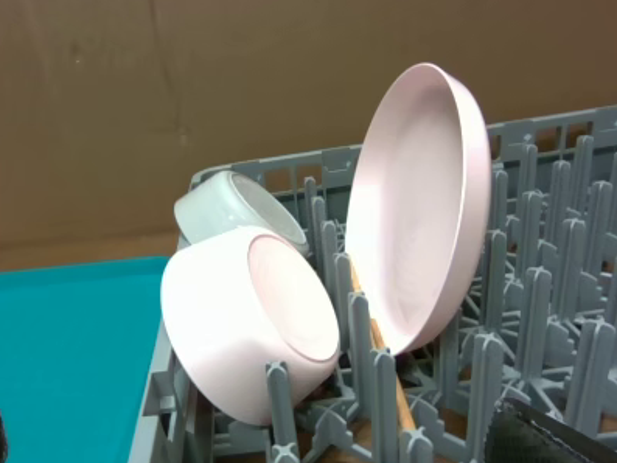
what is distance of the spot at pixel x=207, y=295 to the camera 25.8 centimetres
What's the z-distance of the spot at pixel x=369, y=117 from the camera? 58.5 centimetres
Estimate how far the spot at pixel x=369, y=117 lies from the spot at pixel x=154, y=112 in the physical scene. 24.8 centimetres
need distance the spot at pixel x=148, y=66 to the spot at pixel x=207, y=295 39.3 centimetres
What distance separates the spot at pixel x=154, y=112 from the camera? 57.9 centimetres
Compute the depth of the spot at pixel x=429, y=224 in camera coordinates. 33.4 centimetres
